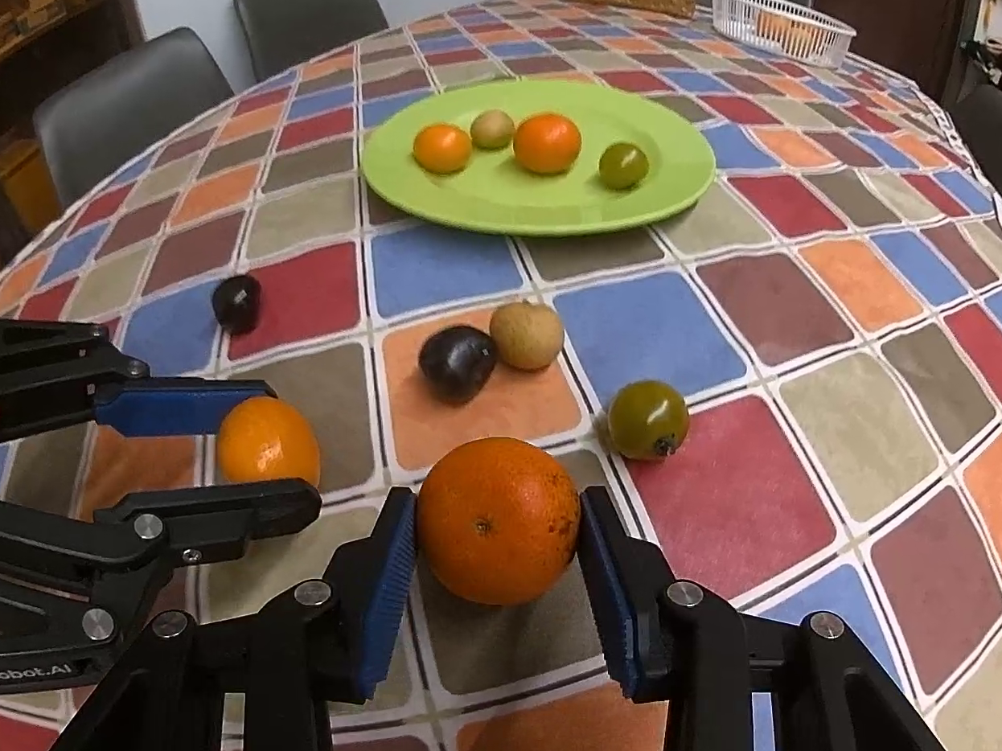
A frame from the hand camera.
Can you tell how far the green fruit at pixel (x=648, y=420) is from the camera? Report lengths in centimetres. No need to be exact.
Around 15 centimetres.
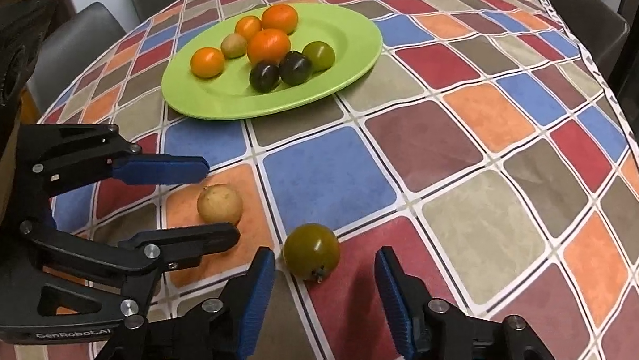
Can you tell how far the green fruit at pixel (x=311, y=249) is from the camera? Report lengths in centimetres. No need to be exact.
Around 12 centimetres.
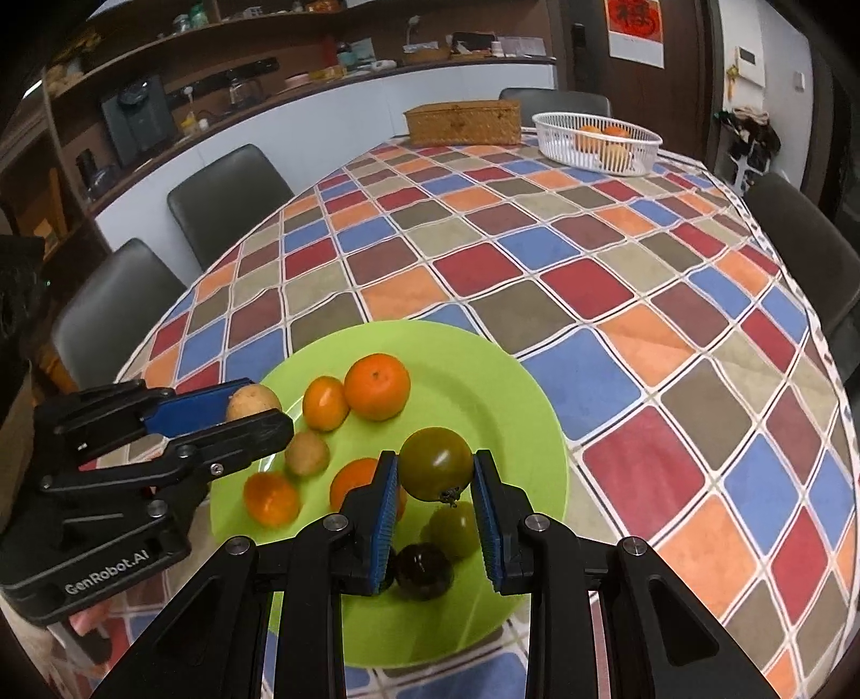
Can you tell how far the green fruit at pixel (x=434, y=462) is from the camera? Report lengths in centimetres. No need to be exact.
Around 11 centimetres.
